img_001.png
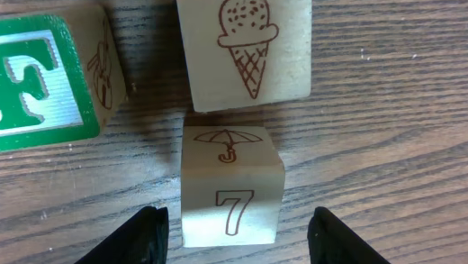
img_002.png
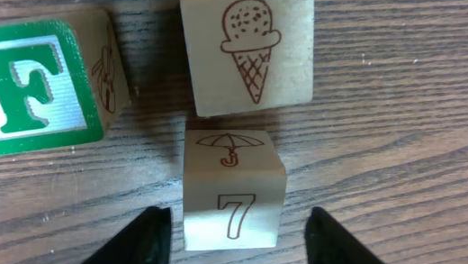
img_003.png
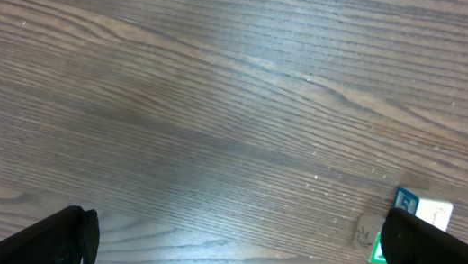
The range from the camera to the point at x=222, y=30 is 0.234 m.
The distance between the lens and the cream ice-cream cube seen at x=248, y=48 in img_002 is 0.068 m.
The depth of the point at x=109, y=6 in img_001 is 0.087 m.
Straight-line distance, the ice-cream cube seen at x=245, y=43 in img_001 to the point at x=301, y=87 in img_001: 0.018 m.
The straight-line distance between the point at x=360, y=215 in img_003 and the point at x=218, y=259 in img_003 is 0.139 m.
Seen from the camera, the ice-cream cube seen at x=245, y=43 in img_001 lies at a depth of 0.067 m.
